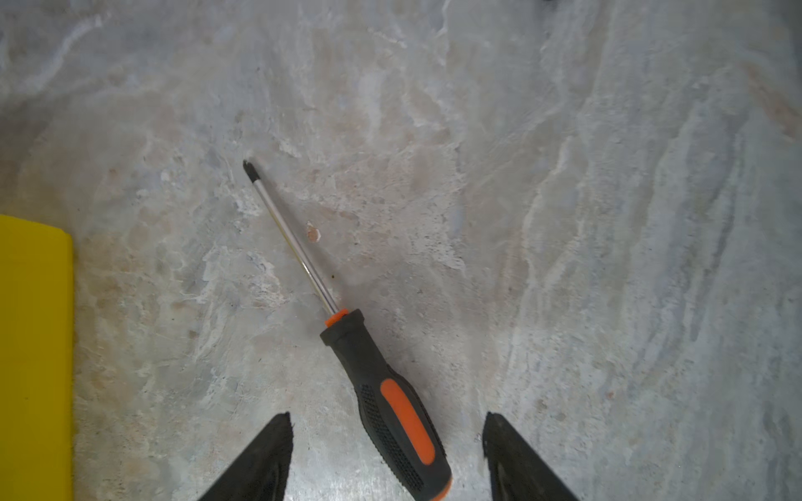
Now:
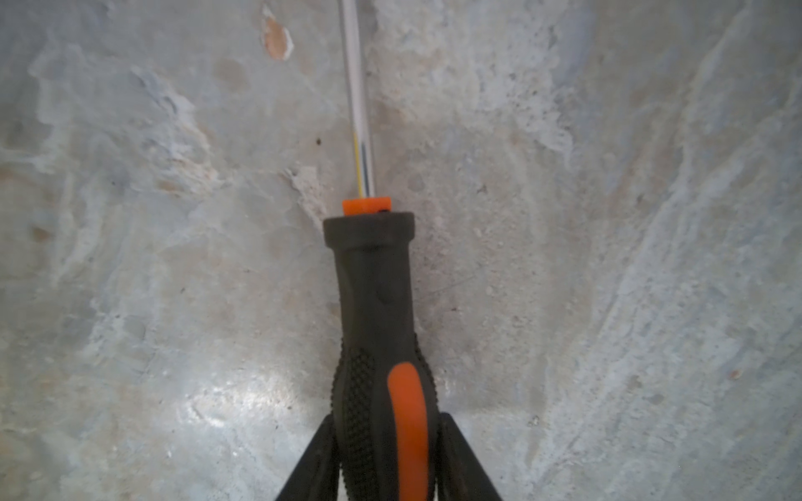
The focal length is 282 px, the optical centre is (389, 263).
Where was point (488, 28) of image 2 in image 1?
[412, 217]
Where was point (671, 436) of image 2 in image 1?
[580, 447]
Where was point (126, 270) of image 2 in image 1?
[232, 351]
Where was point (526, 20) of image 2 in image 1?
[429, 211]
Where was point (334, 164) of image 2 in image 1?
[340, 286]
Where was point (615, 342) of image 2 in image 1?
[518, 377]
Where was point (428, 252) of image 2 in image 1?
[394, 328]
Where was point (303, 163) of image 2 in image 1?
[325, 287]
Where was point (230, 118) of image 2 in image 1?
[290, 269]
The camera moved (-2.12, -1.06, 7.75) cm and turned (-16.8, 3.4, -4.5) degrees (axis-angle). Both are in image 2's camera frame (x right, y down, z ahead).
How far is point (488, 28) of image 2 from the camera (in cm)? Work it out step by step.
Match in image 1: (412, 217)
Lens distortion: small, but non-square pixels can throw off triangulation
Depth ≈ 8.3 cm
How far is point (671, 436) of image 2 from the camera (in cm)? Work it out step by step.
Match in image 1: (580, 447)
Lens distortion: small, but non-square pixels can throw off triangulation
Depth ≈ 11.5 cm
